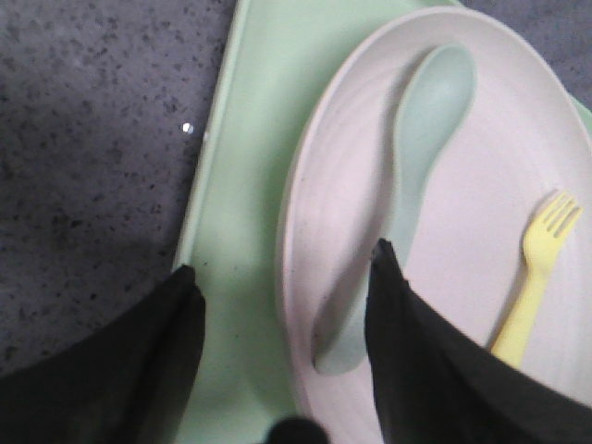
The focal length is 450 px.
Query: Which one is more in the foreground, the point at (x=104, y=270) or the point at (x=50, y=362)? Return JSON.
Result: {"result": "point at (x=50, y=362)"}
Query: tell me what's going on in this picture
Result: a pale pink plate or shallow dish sits on a light green tray, which rests on a dark speckled surface. a pale green spoon and a yellow fork are lying in the dish. the dark fingers of a gripper reach in from the bottom, with one of them near the spoon.
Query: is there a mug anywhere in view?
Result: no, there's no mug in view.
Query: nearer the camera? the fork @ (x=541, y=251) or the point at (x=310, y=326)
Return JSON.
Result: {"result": "point at (x=310, y=326)"}
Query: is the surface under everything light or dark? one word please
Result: dark
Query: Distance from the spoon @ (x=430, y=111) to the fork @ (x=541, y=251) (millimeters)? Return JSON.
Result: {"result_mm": 110}
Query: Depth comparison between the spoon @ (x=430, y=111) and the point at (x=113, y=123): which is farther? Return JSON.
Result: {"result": "spoon @ (x=430, y=111)"}
